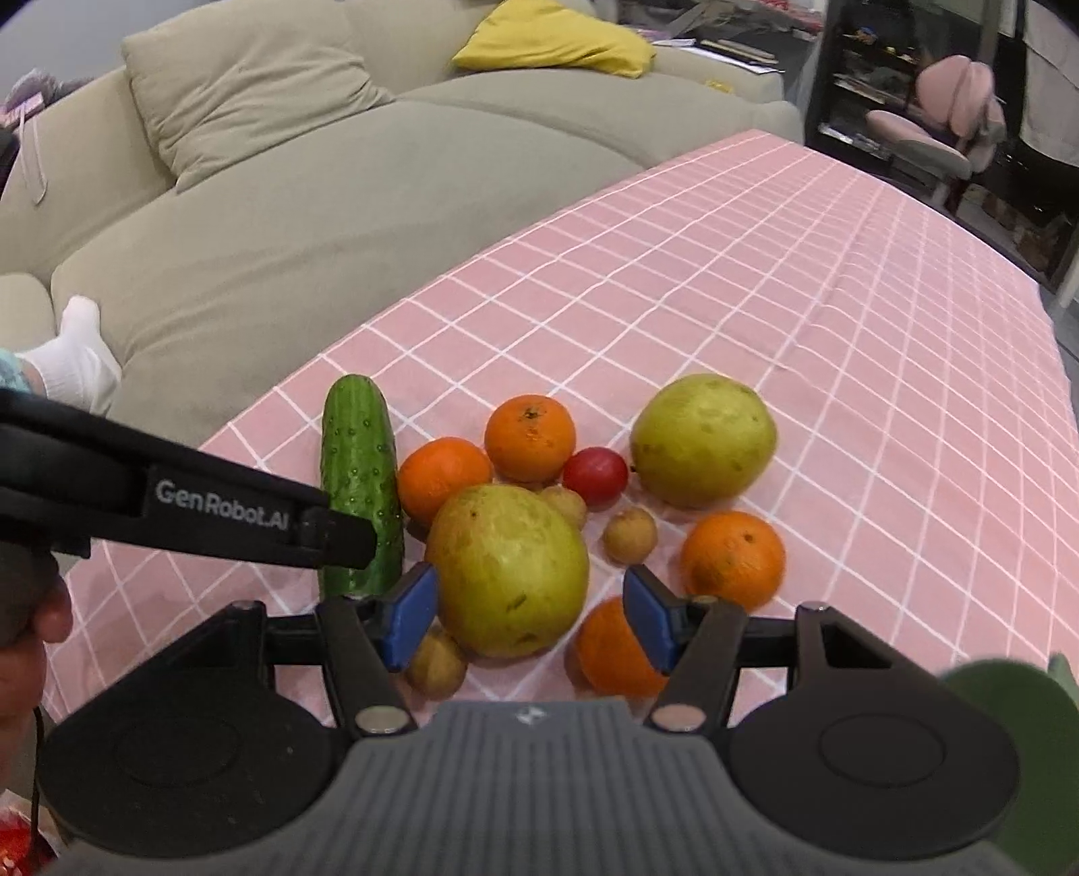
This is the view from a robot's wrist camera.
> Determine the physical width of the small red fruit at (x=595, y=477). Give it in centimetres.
2.9
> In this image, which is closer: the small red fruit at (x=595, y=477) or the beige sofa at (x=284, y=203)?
small red fruit
